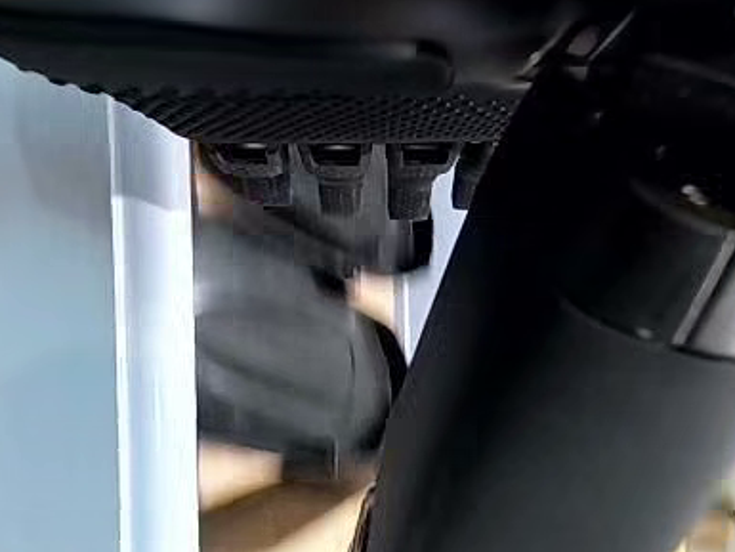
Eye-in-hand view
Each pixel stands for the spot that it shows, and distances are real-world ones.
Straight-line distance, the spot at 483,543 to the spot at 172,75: 0.070 metres.
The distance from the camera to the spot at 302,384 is 0.447 metres.
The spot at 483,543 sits 0.075 metres from the camera.
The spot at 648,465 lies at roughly 0.065 metres from the camera.
